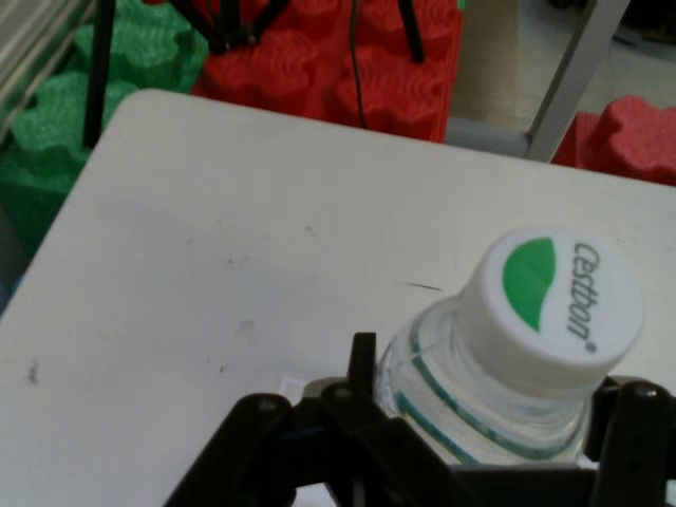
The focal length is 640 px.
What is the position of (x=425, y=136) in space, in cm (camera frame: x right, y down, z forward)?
(10.8, -14.6, 80.3)

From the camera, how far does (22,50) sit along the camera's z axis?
0.67 metres

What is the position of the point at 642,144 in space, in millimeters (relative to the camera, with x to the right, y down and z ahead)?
(355, -127, 753)

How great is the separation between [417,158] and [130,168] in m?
0.26

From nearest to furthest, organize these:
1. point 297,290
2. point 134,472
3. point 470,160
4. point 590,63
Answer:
point 134,472
point 297,290
point 470,160
point 590,63

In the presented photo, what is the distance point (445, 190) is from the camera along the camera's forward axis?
567 millimetres

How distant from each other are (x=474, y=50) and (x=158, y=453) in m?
1.36

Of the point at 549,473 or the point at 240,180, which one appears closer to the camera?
the point at 549,473

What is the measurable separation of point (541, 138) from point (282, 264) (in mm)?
892

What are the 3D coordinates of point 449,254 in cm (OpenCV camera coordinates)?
(9.0, 0.1, 51.9)

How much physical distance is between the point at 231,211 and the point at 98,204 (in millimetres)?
106

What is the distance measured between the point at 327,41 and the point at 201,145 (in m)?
0.38

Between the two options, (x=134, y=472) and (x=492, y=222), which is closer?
(x=134, y=472)

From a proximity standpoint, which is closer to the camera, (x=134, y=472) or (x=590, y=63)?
(x=134, y=472)

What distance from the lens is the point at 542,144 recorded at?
1.25 meters

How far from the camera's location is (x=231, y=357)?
444 mm

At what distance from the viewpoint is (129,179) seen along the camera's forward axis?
1.777ft

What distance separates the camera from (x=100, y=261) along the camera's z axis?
0.48 meters

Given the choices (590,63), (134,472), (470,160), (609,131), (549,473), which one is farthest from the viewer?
(590,63)

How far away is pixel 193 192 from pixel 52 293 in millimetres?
138

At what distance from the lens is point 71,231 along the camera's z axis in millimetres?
500

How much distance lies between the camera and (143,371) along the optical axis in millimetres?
432

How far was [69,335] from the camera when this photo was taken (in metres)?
0.44
